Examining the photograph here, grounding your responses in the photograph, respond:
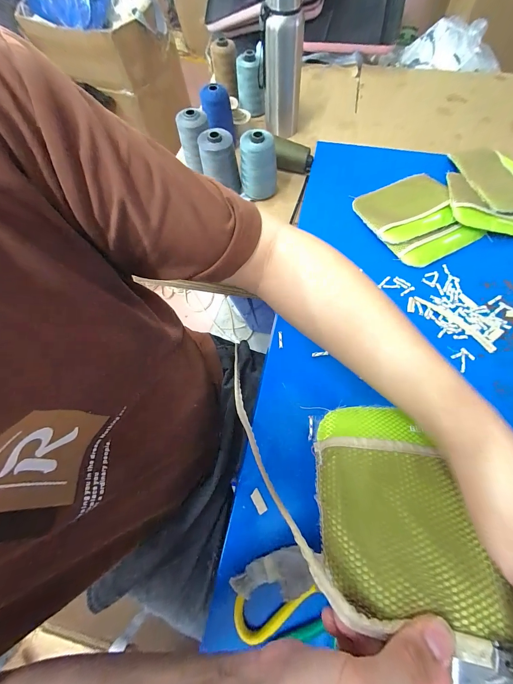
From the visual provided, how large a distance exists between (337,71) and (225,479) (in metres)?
1.07

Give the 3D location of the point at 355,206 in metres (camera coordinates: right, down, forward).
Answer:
(0.202, -0.273, 0.495)

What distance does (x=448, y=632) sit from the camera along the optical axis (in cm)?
15.2

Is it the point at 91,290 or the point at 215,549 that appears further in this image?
the point at 215,549

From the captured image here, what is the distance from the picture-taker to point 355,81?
26.62 inches

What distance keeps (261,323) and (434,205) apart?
0.91 meters

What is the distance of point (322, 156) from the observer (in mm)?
591

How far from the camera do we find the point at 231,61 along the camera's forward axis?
0.58m

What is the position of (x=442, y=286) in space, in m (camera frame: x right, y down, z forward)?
(0.325, -0.098, 0.426)

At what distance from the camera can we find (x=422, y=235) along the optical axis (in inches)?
17.56

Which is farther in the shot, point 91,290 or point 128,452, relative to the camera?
point 128,452

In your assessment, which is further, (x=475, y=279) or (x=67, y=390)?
(x=475, y=279)

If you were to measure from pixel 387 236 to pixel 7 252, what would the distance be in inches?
19.85

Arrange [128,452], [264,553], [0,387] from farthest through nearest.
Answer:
1. [264,553]
2. [128,452]
3. [0,387]

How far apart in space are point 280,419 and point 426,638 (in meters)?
0.25

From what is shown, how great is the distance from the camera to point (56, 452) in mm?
227

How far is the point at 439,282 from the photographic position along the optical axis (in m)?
0.43

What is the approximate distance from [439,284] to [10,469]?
564 mm

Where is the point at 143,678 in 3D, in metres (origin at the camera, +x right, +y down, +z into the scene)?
(-0.070, 0.214, 0.191)

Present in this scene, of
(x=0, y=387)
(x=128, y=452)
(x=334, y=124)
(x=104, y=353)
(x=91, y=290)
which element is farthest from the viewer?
(x=334, y=124)

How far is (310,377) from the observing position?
395 millimetres

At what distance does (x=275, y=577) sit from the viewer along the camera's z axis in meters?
0.30

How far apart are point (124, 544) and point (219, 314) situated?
3.471ft
